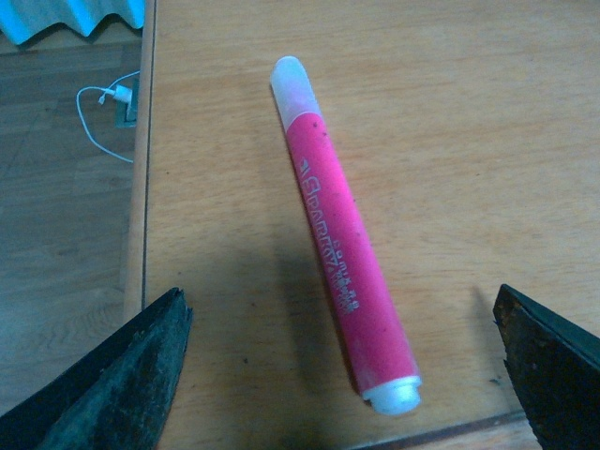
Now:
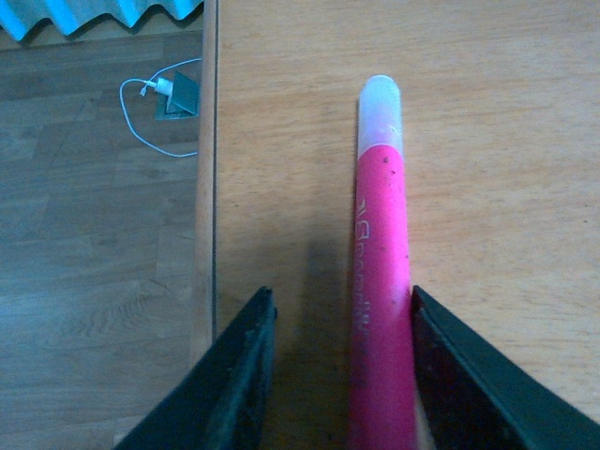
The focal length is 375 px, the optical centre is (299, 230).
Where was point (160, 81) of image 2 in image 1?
[119, 88]
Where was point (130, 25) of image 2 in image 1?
[86, 34]
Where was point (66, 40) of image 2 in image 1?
[17, 50]
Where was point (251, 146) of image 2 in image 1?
[183, 122]
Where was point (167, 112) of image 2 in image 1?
[127, 119]
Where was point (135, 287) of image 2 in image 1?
[98, 295]
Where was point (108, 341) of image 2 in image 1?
[70, 352]
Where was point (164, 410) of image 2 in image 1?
on the gripper
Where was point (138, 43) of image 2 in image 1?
[95, 52]
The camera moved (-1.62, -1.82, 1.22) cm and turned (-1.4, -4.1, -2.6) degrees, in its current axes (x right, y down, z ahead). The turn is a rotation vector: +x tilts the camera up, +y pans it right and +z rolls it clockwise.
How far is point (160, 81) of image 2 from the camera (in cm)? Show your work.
In image 1: (119, 88)
Lens distortion: small
Corrected for the turn = (119, 88) rotated by (1.4, 4.1, 2.6) degrees = (156, 75)
Shift in y = 75 - 81 = -6 px, too small to triangulate
Depth ~ 88.0 cm
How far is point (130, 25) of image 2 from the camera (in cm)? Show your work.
In image 1: (86, 34)
Lens distortion: small
Corrected for the turn = (86, 34) rotated by (1.4, 4.1, 2.6) degrees = (127, 21)
Shift in y = 21 - 25 = -4 px, too small to triangulate
Depth ~ 101.2 cm
